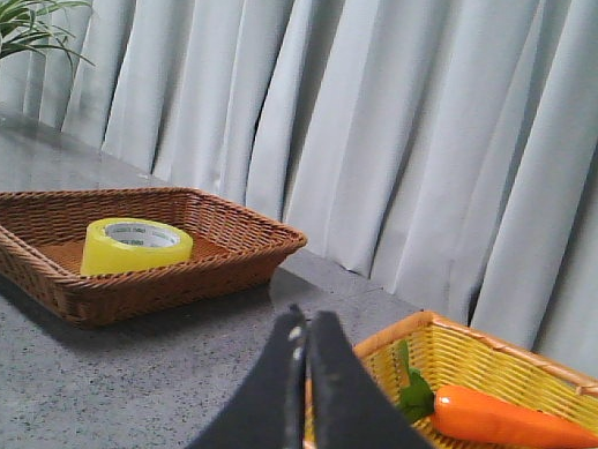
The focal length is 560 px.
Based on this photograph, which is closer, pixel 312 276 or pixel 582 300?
pixel 582 300

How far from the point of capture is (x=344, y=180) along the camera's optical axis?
82.7 cm

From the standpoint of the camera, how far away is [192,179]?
3.538 ft

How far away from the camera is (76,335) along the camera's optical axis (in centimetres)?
51.2

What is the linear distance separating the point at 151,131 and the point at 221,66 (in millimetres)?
248

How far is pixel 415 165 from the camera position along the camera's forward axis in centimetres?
79.3

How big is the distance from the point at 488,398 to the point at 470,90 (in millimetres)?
373

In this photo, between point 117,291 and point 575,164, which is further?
point 575,164

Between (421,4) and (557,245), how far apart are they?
0.356 m

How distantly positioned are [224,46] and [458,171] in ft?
1.654

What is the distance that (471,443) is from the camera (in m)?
0.474

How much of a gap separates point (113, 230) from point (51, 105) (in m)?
0.923

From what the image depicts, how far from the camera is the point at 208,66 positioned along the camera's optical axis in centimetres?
102.1

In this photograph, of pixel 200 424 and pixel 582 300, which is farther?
pixel 582 300

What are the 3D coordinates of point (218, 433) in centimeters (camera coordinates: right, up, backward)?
(-1.0, -2.7, -7.4)

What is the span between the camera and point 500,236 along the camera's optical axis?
26.99 inches

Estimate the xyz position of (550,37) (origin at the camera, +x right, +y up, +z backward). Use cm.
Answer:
(29.3, 21.8, -65.0)

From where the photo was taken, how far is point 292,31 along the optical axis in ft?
2.858

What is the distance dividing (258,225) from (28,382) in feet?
1.229

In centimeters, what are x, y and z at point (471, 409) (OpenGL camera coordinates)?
(13.8, -14.7, -46.1)

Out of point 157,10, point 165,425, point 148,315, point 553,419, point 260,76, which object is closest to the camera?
point 165,425

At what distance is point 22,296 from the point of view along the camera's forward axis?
559 mm

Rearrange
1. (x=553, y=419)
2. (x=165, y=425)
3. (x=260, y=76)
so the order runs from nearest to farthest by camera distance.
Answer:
(x=165, y=425)
(x=553, y=419)
(x=260, y=76)
